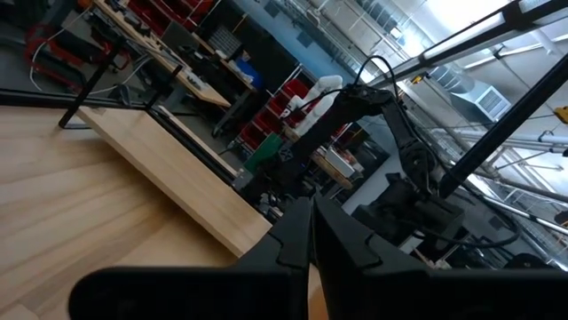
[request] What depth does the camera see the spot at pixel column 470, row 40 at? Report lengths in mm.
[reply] 2028 mm
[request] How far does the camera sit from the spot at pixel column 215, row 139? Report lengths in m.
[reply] 3.650 m
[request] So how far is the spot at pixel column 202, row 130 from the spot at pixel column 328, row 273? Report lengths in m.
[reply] 3.673 m
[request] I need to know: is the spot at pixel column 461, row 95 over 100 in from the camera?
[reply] yes
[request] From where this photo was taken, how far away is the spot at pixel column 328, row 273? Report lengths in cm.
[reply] 8.2 cm
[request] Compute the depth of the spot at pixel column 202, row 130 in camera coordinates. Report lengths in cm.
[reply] 357.5 cm
